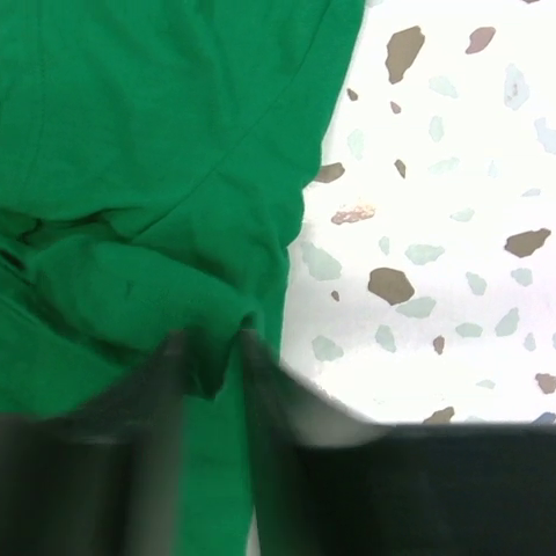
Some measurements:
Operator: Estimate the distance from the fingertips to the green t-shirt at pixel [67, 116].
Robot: 0.124m.
